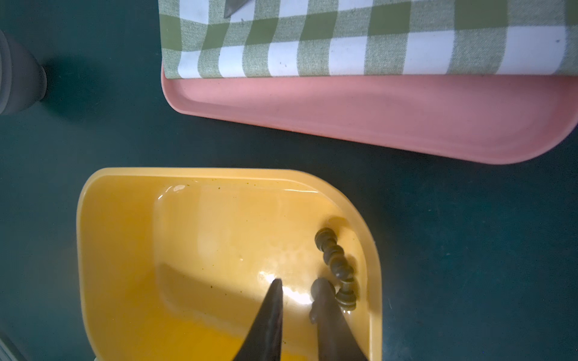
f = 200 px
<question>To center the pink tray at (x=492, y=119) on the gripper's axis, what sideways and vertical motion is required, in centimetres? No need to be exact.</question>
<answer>right: 12 centimetres, up: 6 centimetres</answer>
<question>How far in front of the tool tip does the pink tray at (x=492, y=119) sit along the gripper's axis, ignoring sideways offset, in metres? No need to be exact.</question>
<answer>0.06 metres</answer>
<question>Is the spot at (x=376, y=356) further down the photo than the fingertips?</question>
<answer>yes</answer>
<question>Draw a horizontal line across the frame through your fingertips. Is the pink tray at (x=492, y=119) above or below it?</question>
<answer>above</answer>
